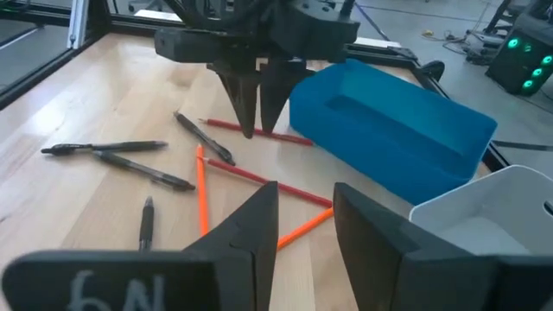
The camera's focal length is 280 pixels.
<question>If the robot picked up the longer red pencil located at (289, 189), which horizontal direction would it need to carry it to reach the blue tray located at (403, 134)?
A) right B) left</question>
<answer>A)</answer>
<question>Does the orange pencil located at (204, 215) appear to the left of the jaws?
A) Yes B) No</question>
<answer>A)</answer>
<question>In the image, should the orange pencil located at (204, 215) move up or down to reach the blue tray located at (403, 134)?
A) up B) down</question>
<answer>A)</answer>
<question>Does a forward translation of 20 centimetres leave the gripper's fingertips short of the point level with the orange pencil located at (204, 215)?
A) Yes B) No</question>
<answer>B)</answer>
<question>with the longer red pencil located at (289, 189) as reference, is the blue tray located at (403, 134) up or down in the image
A) up B) down</question>
<answer>A)</answer>
<question>Would a 80 centimetres advance along the gripper axis move the fingertips beyond the level of the blue tray located at (403, 134)?
A) No B) Yes</question>
<answer>B)</answer>
